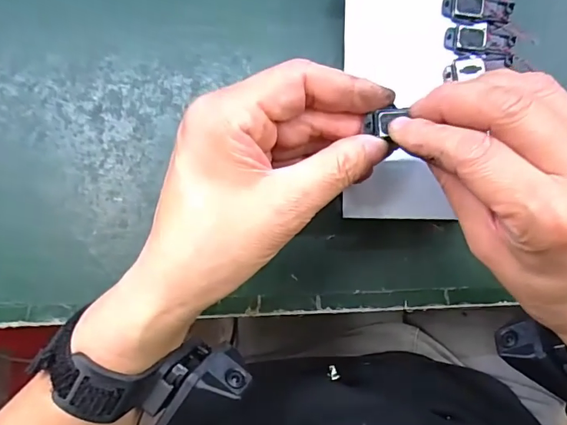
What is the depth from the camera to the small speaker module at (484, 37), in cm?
26.4
